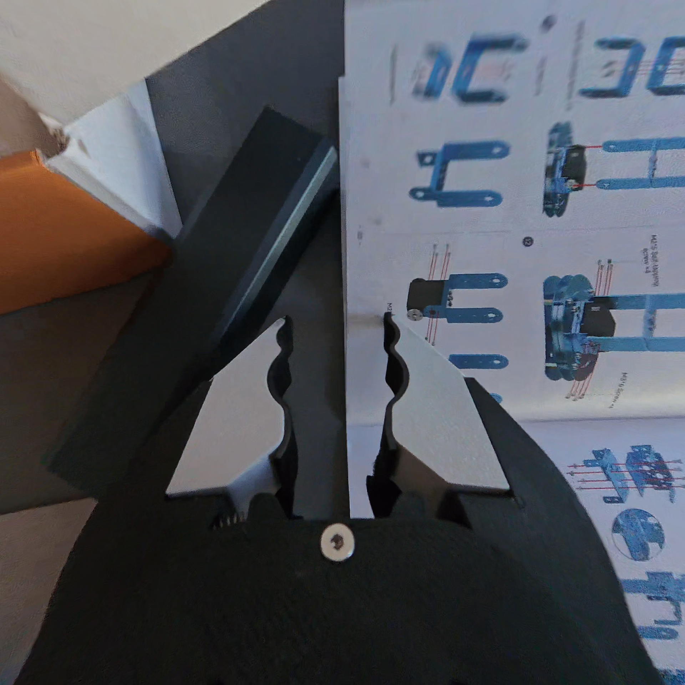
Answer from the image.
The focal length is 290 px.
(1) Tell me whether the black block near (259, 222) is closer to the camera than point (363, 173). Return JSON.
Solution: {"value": true}
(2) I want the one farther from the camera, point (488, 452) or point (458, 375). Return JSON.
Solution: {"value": "point (458, 375)"}
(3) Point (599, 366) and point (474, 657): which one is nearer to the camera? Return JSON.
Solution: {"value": "point (474, 657)"}
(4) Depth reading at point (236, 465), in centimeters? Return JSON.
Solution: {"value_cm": 6.7}
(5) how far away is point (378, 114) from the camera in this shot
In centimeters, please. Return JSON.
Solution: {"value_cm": 16.7}
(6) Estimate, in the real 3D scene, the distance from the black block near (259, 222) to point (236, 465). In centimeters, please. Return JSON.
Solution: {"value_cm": 10.0}
